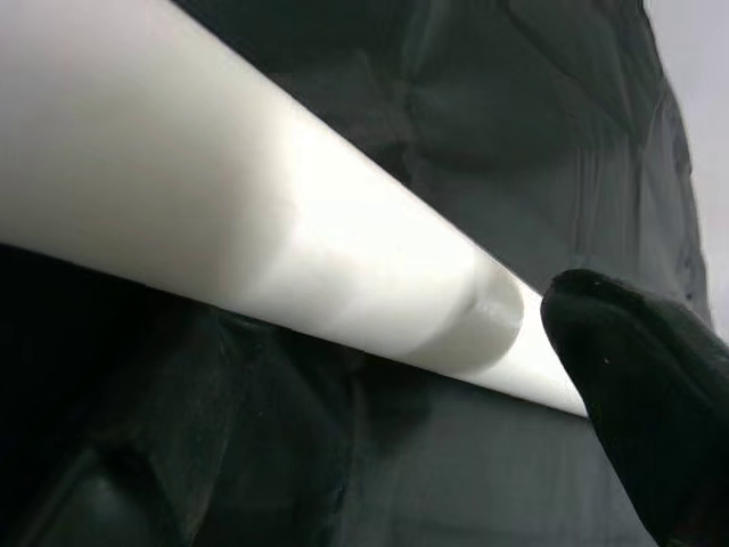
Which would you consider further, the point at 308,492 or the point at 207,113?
the point at 308,492

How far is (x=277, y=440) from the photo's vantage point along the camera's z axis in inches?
4.03

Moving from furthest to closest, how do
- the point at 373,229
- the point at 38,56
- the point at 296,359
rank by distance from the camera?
the point at 296,359, the point at 373,229, the point at 38,56

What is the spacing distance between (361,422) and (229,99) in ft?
0.278

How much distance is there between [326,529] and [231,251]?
2.86 inches

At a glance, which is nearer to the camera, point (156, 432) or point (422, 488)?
point (156, 432)

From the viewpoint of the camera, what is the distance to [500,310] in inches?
4.23

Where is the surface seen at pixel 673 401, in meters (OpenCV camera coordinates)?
(0.043, 0.018, 0.065)

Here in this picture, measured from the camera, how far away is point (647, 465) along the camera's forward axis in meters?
0.067

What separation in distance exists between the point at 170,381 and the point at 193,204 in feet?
0.084

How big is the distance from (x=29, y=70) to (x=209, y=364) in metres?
0.044

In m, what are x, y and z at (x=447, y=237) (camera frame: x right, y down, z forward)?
(0.016, -0.007, 0.097)

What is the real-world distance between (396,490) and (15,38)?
121 millimetres

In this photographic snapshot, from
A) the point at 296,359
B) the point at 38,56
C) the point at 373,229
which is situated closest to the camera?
the point at 38,56

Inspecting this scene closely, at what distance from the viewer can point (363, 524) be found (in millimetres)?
115

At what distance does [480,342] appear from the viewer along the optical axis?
0.108 m

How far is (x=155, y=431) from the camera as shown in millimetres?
62

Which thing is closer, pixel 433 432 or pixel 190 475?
pixel 190 475

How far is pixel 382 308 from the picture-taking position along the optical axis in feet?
0.286

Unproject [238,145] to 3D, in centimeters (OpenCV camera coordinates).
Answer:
(-1.8, -1.8, 6.4)

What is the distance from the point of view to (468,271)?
0.100 meters

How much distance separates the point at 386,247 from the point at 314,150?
0.021 m

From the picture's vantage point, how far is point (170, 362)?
0.220ft
